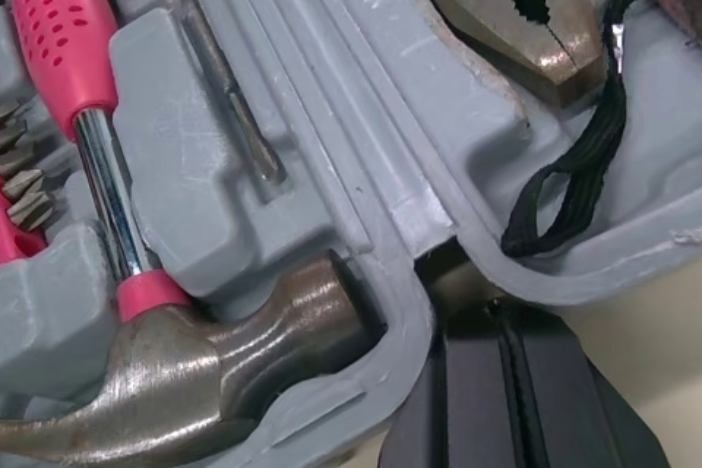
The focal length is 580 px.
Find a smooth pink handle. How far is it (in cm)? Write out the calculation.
Location: (65, 21)
Edges: (18, 29), (109, 6)
Apparent size = √((109 - 18)² + (29 - 6)²) = 94 px
Real size ≈ 2.2 cm
Depth = focal length × real size / apparent size = 580 × 2.2 / 94 = 13.6 cm
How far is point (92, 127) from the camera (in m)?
0.120
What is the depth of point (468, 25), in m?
0.102
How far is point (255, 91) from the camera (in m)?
0.110
